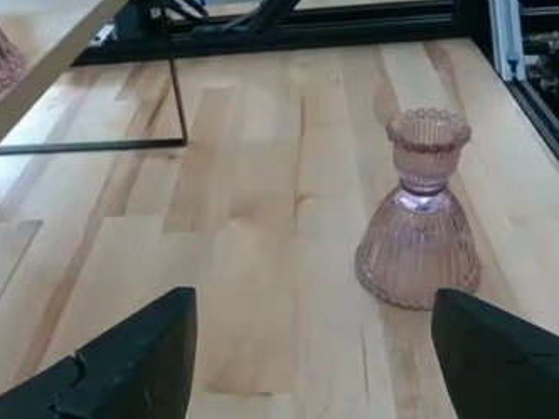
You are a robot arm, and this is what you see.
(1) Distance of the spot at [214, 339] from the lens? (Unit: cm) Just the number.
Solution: 28.3
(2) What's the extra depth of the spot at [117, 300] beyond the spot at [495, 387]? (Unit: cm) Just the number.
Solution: 22.7
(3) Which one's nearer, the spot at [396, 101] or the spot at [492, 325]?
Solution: spot at [492, 325]
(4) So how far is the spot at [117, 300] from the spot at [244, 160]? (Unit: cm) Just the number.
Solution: 15.7
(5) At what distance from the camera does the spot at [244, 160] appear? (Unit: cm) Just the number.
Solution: 42.1
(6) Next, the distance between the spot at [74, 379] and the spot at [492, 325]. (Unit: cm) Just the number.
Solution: 6.2
